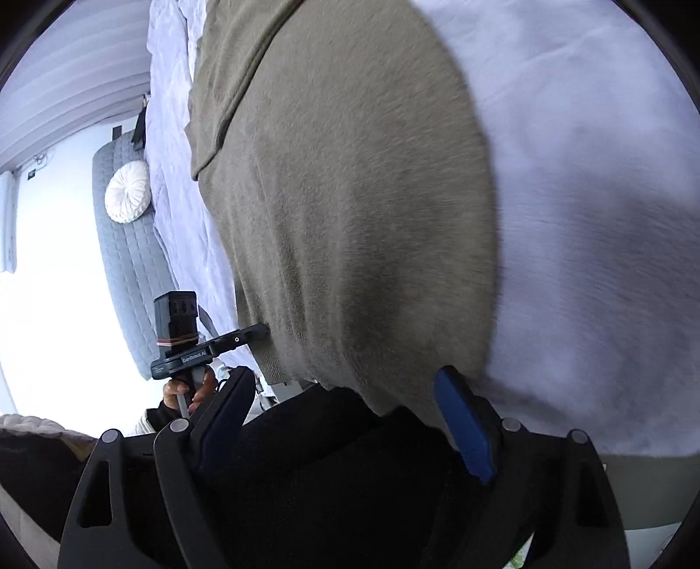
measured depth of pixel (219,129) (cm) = 24.9
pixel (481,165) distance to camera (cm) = 7.4
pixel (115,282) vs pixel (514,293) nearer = pixel (514,293)
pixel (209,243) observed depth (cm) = 43.0
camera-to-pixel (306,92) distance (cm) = 13.2
